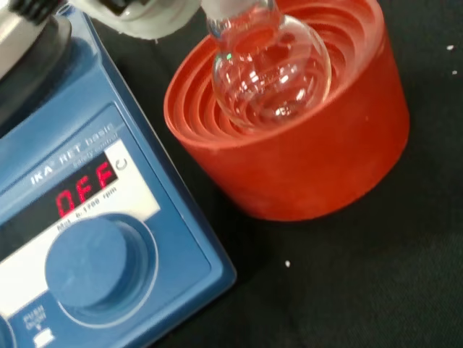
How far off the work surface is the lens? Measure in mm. 142
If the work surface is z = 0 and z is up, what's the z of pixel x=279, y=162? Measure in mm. 35
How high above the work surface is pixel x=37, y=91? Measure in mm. 62
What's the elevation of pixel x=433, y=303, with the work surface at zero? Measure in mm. 0
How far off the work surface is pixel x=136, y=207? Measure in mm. 40
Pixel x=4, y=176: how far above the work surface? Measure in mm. 56
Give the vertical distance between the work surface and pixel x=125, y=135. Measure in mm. 50
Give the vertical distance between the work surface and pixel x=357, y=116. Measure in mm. 35
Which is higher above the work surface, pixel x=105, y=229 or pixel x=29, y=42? pixel x=29, y=42
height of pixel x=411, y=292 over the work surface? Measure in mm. 0
